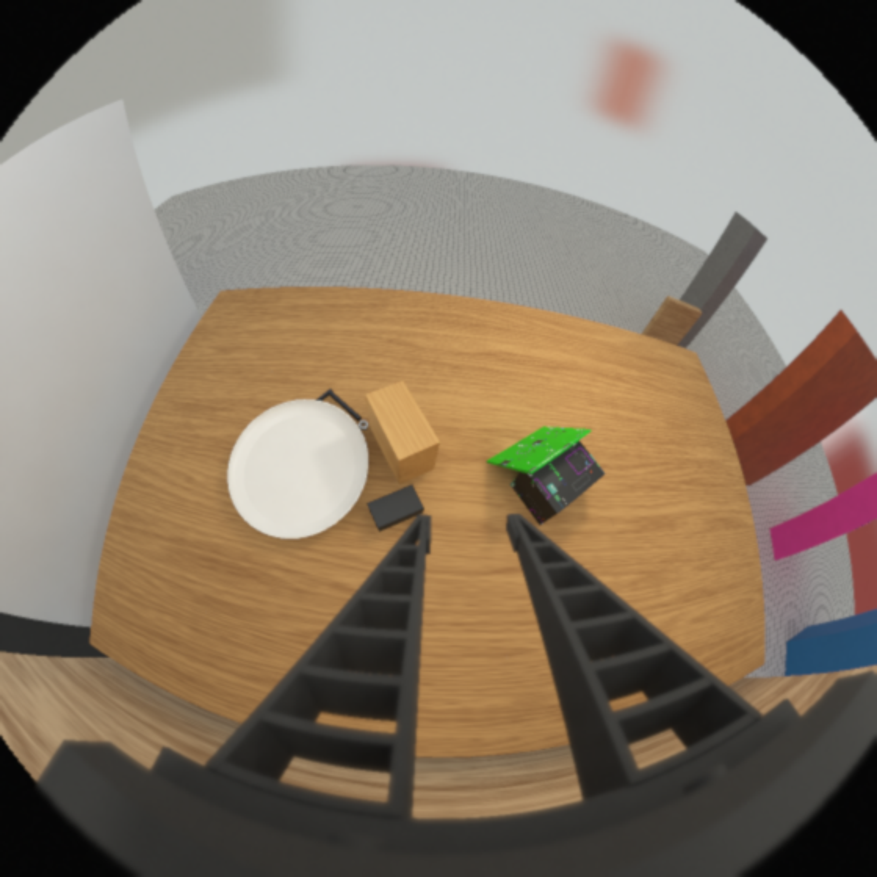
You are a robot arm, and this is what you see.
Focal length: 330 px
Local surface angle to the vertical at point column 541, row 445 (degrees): 36 degrees
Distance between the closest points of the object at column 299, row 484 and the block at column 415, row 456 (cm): 1.7 cm
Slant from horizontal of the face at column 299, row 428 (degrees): 0 degrees
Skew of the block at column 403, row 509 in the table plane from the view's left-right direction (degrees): 27 degrees
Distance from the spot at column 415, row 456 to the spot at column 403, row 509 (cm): 7.1 cm
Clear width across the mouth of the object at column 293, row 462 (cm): 20.5 cm
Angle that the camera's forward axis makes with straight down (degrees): 29 degrees
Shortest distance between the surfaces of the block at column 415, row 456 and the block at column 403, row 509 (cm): 1.3 cm
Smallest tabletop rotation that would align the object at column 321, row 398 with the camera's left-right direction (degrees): 41 degrees
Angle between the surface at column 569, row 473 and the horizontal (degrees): 0 degrees
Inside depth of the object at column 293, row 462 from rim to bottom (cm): 1.5 cm
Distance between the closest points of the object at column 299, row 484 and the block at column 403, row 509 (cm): 1.4 cm
